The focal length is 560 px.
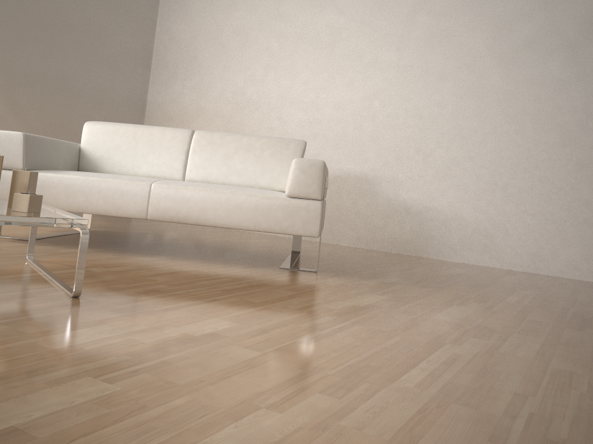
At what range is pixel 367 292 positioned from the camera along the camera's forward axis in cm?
251

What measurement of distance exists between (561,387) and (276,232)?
1.63m

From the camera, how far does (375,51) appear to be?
14.9 ft

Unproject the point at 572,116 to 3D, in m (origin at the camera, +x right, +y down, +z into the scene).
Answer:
(1.93, -0.73, 3.84)

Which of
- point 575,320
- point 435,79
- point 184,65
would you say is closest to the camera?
point 575,320

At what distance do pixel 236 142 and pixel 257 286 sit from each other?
4.46ft

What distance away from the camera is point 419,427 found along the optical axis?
3.62ft

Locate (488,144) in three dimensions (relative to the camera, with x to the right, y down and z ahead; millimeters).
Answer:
(1428, -571, 4113)

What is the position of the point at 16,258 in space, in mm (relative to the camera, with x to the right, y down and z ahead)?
(-1216, 156, 2477)

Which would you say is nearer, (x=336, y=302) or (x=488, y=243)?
(x=336, y=302)

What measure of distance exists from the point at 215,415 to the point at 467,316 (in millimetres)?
1394

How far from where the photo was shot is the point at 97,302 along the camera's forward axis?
71.7 inches

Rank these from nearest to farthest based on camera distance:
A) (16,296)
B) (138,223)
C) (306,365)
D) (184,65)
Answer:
(306,365) → (16,296) → (138,223) → (184,65)

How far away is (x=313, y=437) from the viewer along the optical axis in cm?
102

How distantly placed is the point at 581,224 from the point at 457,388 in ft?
9.70

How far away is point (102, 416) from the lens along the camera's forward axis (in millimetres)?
1012

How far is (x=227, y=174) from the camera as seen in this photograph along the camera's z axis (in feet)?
11.3

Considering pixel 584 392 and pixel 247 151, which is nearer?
pixel 584 392

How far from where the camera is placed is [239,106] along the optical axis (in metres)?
5.21

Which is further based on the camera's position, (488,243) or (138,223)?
(138,223)

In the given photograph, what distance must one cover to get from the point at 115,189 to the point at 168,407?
2.01m

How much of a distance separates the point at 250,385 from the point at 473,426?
444 mm

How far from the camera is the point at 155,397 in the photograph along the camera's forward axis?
43.9 inches
